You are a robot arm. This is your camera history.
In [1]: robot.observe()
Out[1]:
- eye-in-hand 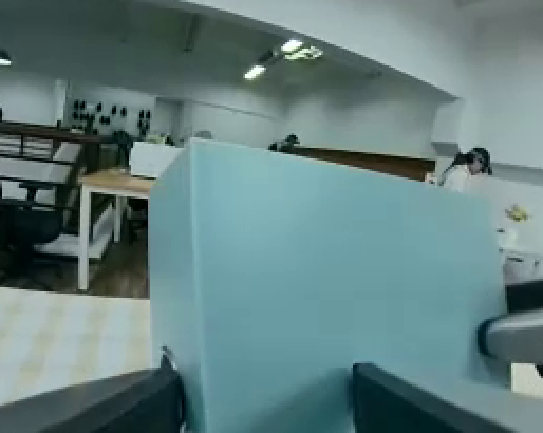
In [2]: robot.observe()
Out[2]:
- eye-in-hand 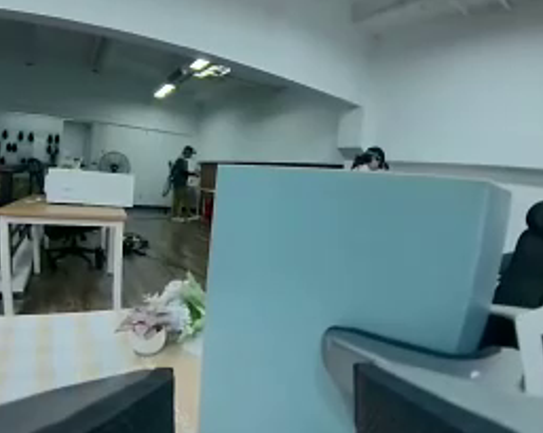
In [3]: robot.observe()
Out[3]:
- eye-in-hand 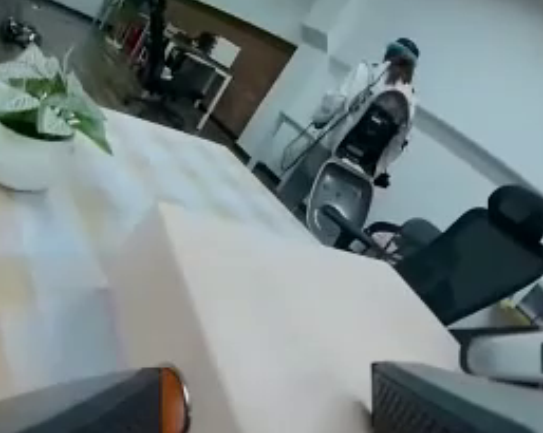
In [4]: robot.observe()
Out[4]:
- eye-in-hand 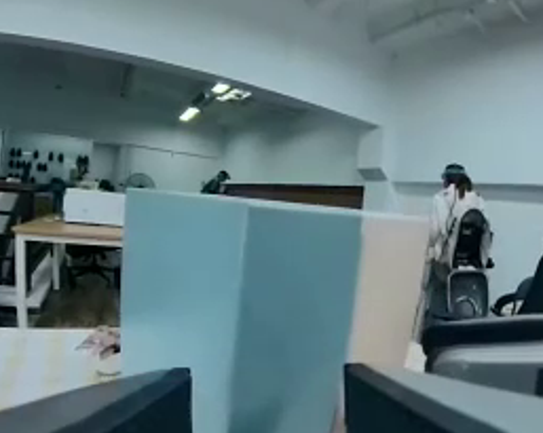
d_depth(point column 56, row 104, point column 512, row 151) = 2.13 m
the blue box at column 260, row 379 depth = 0.11 m
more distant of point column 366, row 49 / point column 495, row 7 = Point column 366, row 49
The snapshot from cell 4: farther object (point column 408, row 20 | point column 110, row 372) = Point column 408, row 20
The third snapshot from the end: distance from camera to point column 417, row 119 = 3.17 m
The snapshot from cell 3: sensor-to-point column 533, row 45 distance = 1.93 m
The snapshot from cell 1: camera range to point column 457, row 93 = 2.99 m
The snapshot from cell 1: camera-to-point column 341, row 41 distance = 2.54 m
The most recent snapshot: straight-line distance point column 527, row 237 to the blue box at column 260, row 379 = 3.18 m
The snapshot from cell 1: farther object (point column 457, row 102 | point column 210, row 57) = Point column 210, row 57
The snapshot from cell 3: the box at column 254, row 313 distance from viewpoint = 0.12 m
